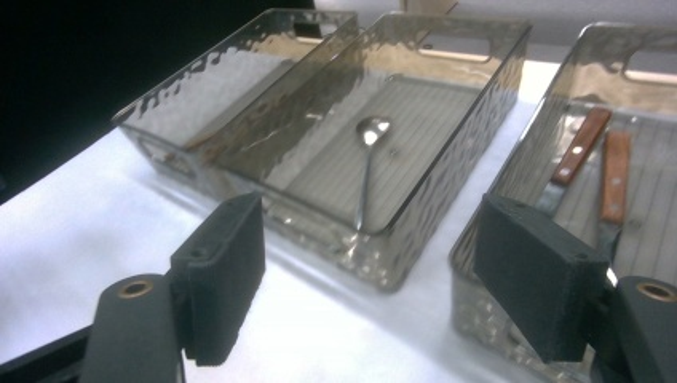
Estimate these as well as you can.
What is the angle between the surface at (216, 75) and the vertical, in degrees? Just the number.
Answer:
1
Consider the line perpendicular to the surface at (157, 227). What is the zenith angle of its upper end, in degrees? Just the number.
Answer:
0
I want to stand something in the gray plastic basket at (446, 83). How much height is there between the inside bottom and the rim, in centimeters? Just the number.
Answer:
7.5
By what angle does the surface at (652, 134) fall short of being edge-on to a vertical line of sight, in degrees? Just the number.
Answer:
89
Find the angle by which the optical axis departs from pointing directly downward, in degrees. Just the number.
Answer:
43
